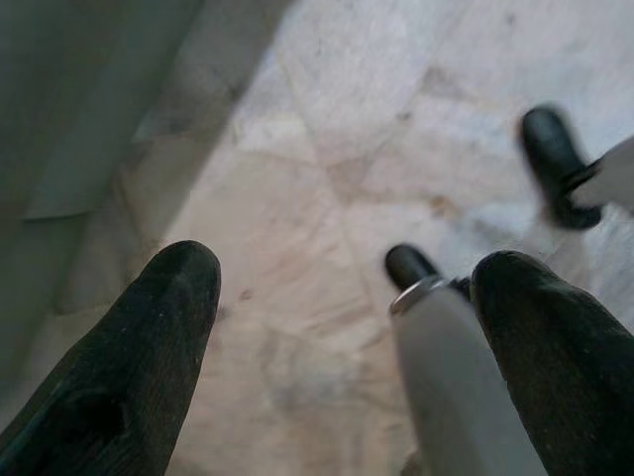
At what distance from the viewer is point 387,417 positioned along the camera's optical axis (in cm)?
70.8

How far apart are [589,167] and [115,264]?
0.78 m

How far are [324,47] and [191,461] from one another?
80.2 cm

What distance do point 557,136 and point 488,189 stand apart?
4.73 inches

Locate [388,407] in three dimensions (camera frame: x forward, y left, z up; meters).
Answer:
(0.703, -0.119, -0.293)

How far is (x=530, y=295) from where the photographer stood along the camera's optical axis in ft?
0.26

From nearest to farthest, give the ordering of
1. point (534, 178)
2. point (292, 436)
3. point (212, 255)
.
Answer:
point (212, 255) → point (534, 178) → point (292, 436)

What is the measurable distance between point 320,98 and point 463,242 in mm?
321

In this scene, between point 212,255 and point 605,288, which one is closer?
point 212,255

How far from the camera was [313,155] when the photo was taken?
64.4 cm

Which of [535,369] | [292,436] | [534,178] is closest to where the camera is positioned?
[535,369]

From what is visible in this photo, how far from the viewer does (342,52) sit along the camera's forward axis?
61.5 cm

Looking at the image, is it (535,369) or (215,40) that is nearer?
(535,369)

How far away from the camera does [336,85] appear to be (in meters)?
0.62

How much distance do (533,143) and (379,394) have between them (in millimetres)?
478

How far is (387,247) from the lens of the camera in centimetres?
65.6

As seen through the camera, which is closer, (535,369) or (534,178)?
(535,369)

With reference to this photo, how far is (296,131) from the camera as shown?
64.1 cm

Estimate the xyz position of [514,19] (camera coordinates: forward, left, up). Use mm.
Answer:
(588, -285, 323)

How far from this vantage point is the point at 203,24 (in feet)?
2.07

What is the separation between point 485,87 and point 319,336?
47.8cm

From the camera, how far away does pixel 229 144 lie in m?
0.66

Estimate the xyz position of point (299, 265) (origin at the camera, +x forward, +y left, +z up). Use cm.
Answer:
(67.7, 3.5, -4.4)
